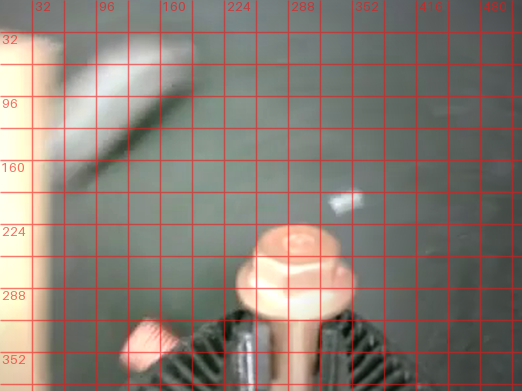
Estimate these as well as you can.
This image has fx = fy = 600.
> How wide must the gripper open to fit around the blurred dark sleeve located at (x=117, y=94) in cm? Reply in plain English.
The width of the blurred dark sleeve located at (x=117, y=94) is 2.2 cm.
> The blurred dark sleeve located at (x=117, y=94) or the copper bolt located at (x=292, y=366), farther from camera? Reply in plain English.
Of the blurred dark sleeve located at (x=117, y=94) and the copper bolt located at (x=292, y=366), the more remote from the camera is the blurred dark sleeve.
